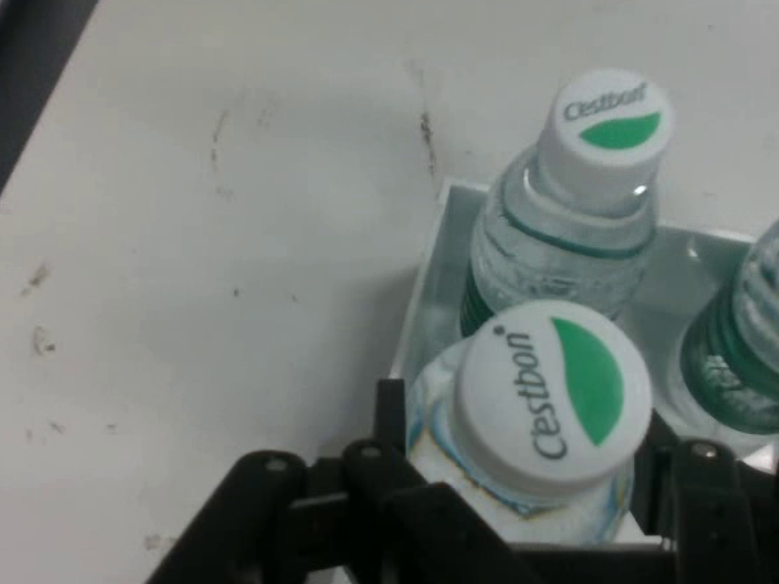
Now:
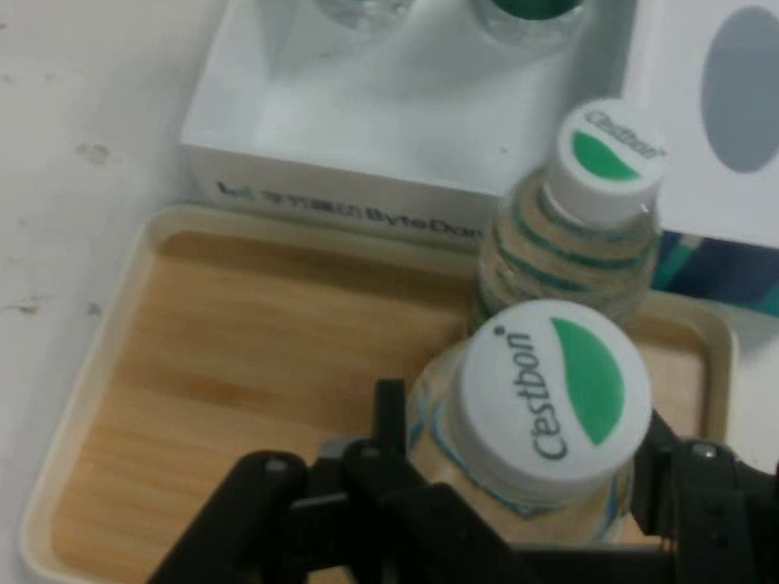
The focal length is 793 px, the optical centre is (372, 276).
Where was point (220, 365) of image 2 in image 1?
out of view
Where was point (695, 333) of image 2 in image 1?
out of view
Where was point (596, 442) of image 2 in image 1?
moved
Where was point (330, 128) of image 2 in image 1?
hidden
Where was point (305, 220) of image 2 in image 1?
out of view
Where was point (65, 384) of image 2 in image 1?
out of view
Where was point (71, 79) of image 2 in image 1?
[142, 434]
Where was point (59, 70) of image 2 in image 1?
[127, 419]
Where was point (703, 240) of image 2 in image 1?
out of view
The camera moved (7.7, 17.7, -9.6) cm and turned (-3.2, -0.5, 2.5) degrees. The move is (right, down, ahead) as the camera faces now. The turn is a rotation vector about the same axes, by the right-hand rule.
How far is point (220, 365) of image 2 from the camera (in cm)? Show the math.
In image 1: out of view, so can't triangulate
Estimated depth ≈ 40.3 cm
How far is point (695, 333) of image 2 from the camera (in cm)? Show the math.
In image 1: out of view, so can't triangulate
Estimated depth ≈ 38.6 cm
